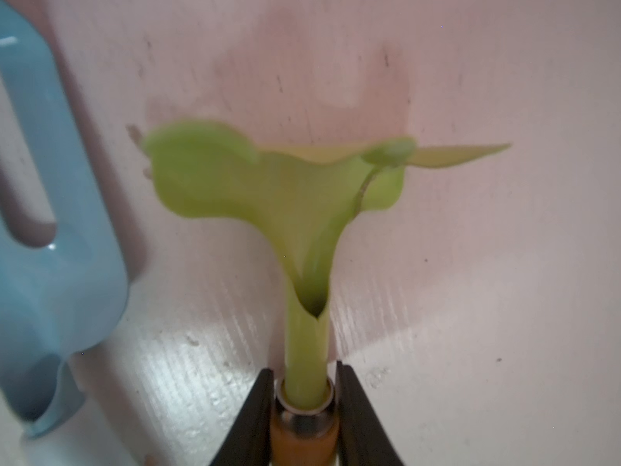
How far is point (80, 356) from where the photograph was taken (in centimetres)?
8.6

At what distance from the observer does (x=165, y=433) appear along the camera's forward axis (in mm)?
98

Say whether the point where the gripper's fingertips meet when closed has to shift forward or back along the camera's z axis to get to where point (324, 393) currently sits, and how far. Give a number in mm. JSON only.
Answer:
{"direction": "back", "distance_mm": 17}

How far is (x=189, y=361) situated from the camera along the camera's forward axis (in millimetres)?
93

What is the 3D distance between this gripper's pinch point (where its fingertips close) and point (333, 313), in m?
0.024

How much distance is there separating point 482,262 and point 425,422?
0.242 feet

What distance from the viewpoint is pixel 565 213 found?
4.19 inches

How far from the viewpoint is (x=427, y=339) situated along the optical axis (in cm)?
11.0

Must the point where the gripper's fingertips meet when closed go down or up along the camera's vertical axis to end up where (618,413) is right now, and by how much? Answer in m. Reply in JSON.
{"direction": "down", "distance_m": 0.041}

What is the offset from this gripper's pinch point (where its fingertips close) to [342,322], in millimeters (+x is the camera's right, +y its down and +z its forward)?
(12, -18, 5)

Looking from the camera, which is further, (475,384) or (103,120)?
(475,384)

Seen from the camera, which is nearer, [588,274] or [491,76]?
[491,76]

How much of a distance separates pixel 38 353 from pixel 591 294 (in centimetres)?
21.2

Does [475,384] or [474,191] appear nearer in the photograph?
[474,191]

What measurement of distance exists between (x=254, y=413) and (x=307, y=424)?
0.048 feet

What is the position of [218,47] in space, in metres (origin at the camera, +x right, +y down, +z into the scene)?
(-0.026, -0.048, 0.073)

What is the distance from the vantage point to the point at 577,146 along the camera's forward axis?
10.0 centimetres

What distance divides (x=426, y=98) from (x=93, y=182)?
0.341ft

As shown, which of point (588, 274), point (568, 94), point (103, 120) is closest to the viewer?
point (103, 120)

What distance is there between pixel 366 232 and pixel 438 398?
0.272 ft

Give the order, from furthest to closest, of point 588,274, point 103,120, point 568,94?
point 588,274, point 568,94, point 103,120

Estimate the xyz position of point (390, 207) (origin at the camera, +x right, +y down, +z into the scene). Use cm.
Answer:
(2.9, -0.8, 9.3)

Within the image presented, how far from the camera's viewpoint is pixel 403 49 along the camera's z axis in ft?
0.268

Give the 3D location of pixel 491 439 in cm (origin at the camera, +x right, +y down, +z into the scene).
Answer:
(9.0, 9.6, 13.0)

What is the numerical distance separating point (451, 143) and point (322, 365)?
82 millimetres

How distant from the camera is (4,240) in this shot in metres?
0.069

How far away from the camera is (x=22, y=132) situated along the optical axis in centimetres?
6.7
